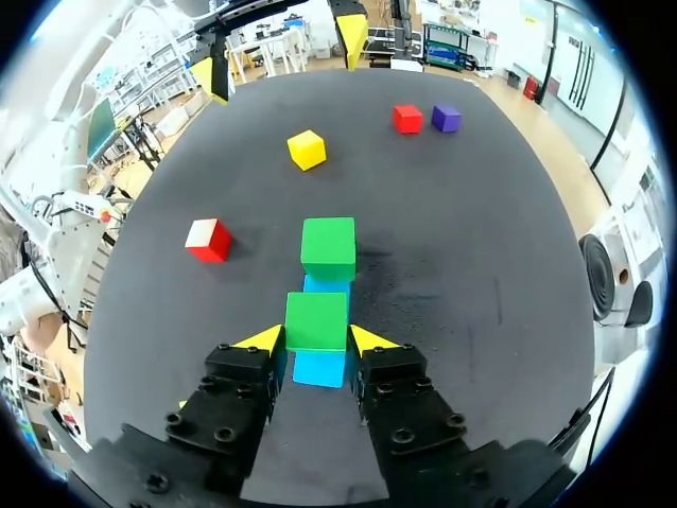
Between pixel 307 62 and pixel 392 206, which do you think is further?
pixel 307 62

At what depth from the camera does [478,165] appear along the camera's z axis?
0.23 meters

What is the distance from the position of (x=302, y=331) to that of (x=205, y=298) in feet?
0.43

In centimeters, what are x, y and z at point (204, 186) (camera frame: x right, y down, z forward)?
(-17.4, -8.8, 24.5)

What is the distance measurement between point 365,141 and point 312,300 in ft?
0.74

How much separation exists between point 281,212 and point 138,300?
0.659 feet

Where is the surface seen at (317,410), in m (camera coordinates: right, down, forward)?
(-0.013, 0.113, 0.132)

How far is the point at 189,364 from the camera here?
0.486 ft

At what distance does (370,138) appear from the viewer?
0.26m

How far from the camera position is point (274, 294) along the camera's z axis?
176mm

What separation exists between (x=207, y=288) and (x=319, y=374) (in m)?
0.13

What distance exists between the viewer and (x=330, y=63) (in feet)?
8.13

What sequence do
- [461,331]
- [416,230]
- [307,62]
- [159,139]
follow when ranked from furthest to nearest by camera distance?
[307,62], [159,139], [416,230], [461,331]

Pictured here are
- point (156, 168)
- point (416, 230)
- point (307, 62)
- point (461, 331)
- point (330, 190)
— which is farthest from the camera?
point (307, 62)

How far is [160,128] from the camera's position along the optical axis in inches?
72.04

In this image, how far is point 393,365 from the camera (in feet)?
0.23

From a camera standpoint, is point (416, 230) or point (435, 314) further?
point (416, 230)

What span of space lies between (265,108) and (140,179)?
2456 mm

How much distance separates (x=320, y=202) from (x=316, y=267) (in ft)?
0.35

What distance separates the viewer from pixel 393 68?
1.63 metres

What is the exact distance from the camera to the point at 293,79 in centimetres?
39.1

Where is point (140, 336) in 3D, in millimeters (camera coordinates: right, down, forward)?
(-209, 93, 158)
